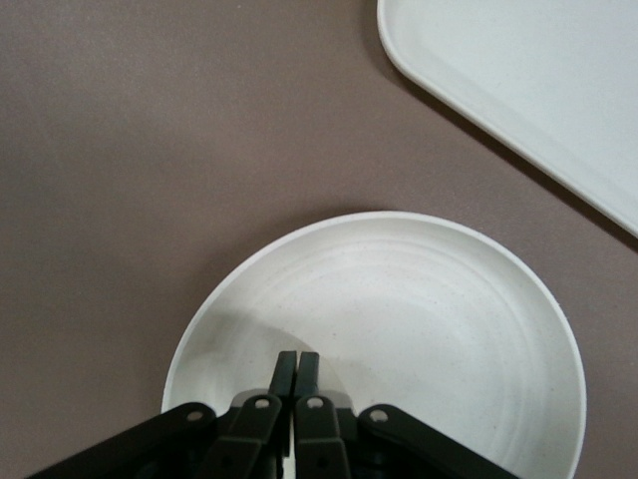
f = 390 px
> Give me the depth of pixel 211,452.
~9 cm
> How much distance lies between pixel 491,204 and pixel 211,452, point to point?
~17 cm
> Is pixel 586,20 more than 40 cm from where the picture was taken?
no
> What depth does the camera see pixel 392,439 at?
~10 cm
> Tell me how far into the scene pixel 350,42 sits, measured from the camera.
~18 cm
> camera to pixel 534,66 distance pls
~19 cm
